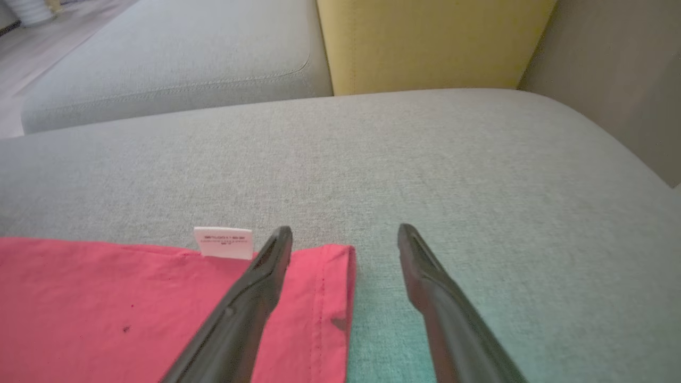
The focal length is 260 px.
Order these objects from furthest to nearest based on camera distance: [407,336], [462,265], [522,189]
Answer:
1. [522,189]
2. [462,265]
3. [407,336]

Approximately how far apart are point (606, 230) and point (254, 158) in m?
0.263

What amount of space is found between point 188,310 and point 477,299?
15.4cm

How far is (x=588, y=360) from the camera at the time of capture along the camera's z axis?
124 mm

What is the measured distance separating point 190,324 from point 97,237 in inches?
4.15

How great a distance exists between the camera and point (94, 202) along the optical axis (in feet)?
0.632

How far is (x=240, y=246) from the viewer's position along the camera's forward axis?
5.35 inches

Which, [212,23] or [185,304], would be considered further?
[212,23]

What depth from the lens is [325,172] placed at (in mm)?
205

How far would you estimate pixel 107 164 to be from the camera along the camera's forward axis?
0.225m

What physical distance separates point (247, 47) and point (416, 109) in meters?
0.344

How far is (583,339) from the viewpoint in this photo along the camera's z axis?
0.424 feet

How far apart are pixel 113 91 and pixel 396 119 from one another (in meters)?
0.463

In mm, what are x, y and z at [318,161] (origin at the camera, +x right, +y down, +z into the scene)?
(-18, -42, 214)

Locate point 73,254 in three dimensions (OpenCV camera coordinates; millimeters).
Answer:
(-162, 25, 153)

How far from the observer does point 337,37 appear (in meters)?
0.388

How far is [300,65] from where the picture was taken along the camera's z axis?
0.446m

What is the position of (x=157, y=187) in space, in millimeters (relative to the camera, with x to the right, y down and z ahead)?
(-141, -19, 200)

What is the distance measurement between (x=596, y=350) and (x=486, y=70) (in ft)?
1.307

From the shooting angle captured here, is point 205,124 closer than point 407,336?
No

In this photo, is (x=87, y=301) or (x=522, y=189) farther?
(x=522, y=189)

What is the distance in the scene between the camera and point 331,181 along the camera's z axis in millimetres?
199

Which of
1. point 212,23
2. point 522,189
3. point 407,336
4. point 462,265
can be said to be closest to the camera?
point 407,336
